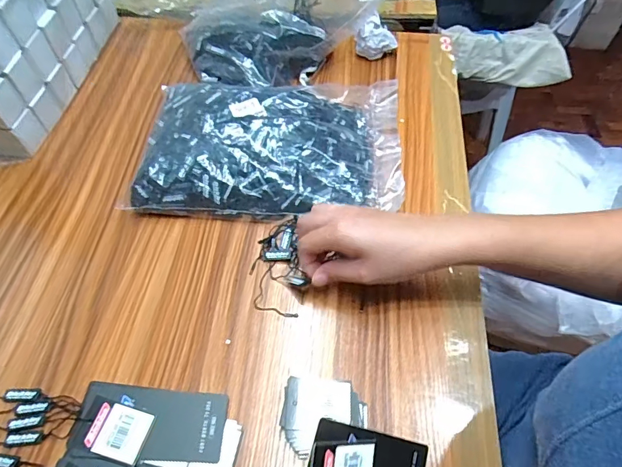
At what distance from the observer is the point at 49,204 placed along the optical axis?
46.0 centimetres

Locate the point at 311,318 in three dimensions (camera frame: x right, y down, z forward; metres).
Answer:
(0.000, 0.076, 0.379)

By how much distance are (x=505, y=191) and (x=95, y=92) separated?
33.70 inches

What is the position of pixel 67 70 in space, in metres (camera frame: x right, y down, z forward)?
(-0.304, -0.203, 0.526)

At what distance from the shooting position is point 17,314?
386 millimetres

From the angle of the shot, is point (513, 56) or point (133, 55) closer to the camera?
point (133, 55)

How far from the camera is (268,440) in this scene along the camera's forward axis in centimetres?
32.4

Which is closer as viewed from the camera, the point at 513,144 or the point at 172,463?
the point at 172,463

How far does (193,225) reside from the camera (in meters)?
0.437

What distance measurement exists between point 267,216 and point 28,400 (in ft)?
0.838

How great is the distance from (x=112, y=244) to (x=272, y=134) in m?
0.197

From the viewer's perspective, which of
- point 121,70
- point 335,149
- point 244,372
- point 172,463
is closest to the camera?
point 172,463

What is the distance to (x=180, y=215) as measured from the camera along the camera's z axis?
0.436 metres

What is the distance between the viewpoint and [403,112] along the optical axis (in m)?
0.531

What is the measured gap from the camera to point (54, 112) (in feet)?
1.665

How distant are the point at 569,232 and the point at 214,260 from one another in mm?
312

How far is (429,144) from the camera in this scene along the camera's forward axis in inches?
19.68

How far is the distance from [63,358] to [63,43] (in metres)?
0.386

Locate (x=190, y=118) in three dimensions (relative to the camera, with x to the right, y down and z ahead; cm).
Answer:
(-12.6, -12.1, 44.3)

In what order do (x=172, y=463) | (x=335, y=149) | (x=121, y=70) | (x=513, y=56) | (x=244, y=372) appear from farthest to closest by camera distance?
(x=513, y=56), (x=121, y=70), (x=335, y=149), (x=244, y=372), (x=172, y=463)

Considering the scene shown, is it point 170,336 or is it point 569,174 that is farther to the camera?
point 569,174

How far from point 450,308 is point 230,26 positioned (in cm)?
46.2

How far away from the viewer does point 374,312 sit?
38.3 cm
